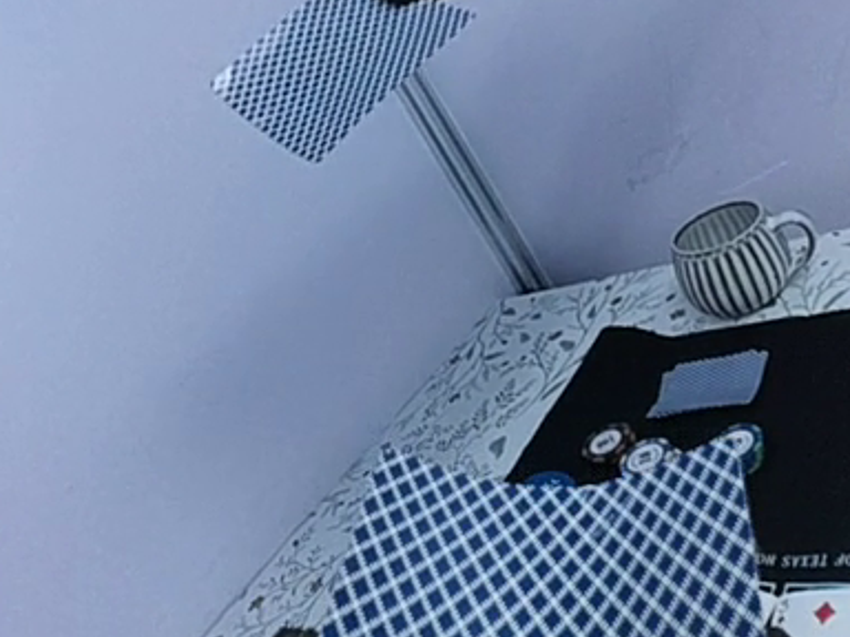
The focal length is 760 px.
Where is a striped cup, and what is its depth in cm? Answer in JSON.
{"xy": [733, 255], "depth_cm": 60.7}
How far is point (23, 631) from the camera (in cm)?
49.4
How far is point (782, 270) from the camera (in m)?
0.619
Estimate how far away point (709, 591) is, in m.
0.092
